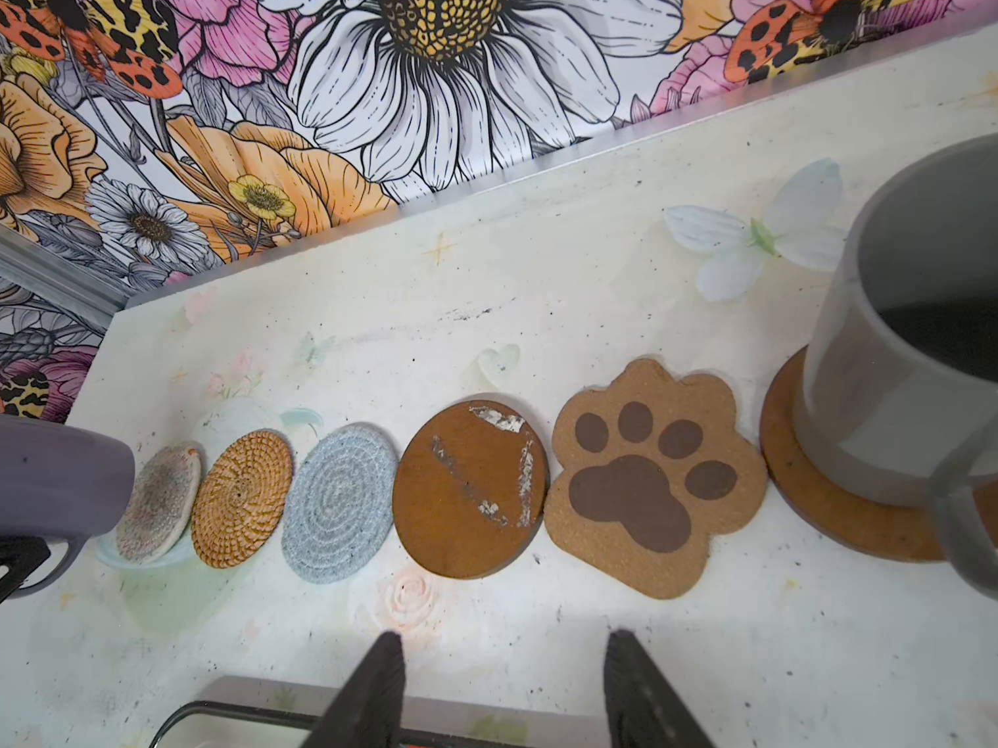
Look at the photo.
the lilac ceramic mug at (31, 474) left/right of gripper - Left
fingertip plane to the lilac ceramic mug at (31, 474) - 0.188 meters
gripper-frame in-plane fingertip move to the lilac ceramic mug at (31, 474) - 0.315 meters left / 0.086 meters down
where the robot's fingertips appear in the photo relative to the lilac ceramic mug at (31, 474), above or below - Below
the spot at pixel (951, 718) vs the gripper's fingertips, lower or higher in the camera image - Lower
